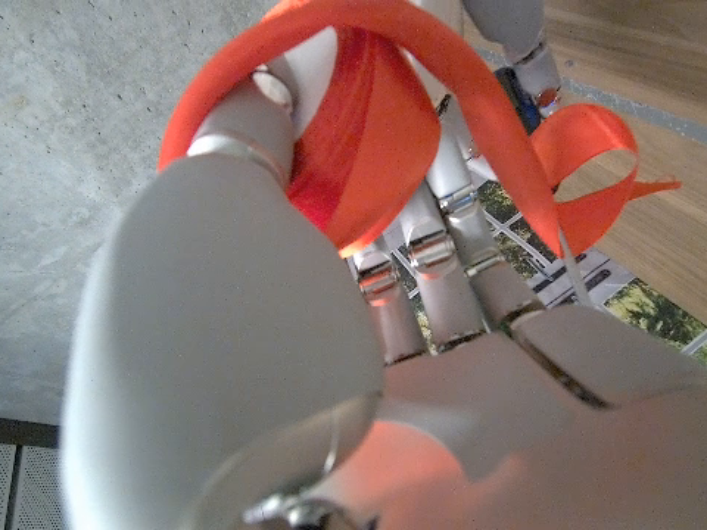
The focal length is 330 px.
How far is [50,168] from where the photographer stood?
76.3 cm

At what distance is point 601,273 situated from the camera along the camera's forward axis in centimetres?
56.1

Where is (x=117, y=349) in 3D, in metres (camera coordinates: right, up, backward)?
(-0.032, -0.011, -0.045)

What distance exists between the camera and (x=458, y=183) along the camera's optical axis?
123mm

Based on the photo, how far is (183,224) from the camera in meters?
0.06

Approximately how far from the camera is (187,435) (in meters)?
0.04

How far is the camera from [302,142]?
9.9cm

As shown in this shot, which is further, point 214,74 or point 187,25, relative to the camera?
point 187,25

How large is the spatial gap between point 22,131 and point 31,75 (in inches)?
4.37

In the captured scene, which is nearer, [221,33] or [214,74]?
[214,74]

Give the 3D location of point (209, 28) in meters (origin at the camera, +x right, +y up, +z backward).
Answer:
(-0.321, 0.486, -0.756)

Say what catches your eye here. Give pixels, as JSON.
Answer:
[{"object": "ribbon", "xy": [368, 133]}]

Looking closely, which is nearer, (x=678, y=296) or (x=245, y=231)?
(x=245, y=231)

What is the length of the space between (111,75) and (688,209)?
1035mm

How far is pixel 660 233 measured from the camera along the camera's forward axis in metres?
0.46

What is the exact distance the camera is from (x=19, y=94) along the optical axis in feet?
2.21

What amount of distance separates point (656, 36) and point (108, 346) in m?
0.51

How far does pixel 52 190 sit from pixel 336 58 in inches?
38.93
